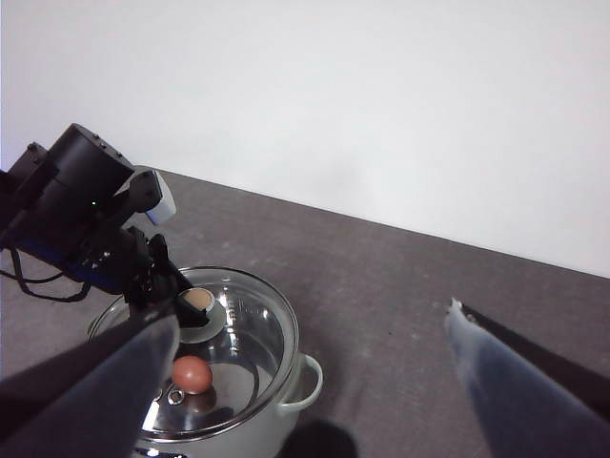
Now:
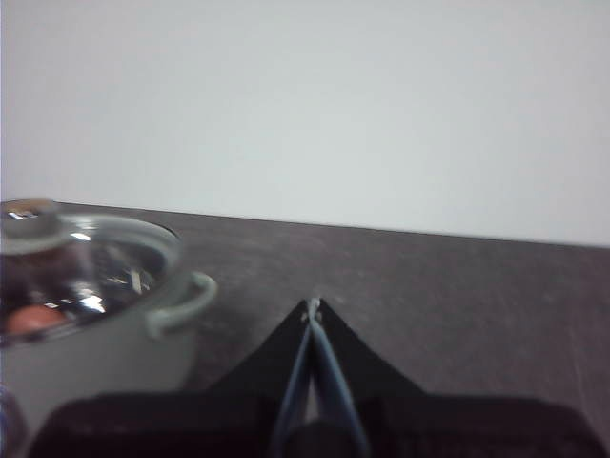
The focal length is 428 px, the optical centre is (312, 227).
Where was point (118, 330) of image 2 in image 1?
[260, 418]
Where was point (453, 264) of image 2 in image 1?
[524, 304]
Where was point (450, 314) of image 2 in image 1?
hidden
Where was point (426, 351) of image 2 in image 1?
hidden
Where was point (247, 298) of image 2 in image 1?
[336, 322]
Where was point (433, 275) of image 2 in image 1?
[503, 315]
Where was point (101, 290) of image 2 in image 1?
[231, 332]
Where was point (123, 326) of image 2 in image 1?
[263, 415]
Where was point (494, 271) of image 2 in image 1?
[562, 318]
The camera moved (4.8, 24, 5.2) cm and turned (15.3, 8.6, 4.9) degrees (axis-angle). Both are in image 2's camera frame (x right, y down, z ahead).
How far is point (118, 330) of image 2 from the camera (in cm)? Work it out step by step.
Match in image 1: (260, 418)
Lens distortion: small
With the camera's turn undone = (260, 418) rotated by (-15.3, -8.6, -4.9) degrees = (203, 595)
Parallax in y = 595 - 330 = 265 px
Pixels from centre = 595 - 227 = 368 px
Depth = (focal length * move down - pixels from centre * move ahead) / parallax = (428 * 24 - 368 * 5.2) / 265 = (10272 - 1913.6) / 265 = 8358.4 / 265 = 31.5 cm
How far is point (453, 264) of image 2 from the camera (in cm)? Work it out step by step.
Match in image 1: (524, 304)
Lens distortion: small
With the camera's turn undone = (524, 304) rotated by (-15.3, -8.6, -4.9) degrees = (473, 405)
Parallax in y = 405 - 264 = 141 px
Pixels from centre = 405 - 227 = 178 px
Depth = (focal length * move down - pixels from centre * move ahead) / parallax = (428 * 24 - 178 * 5.2) / 141 = (10272 - 925.6) / 141 = 9346.4 / 141 = 66.3 cm
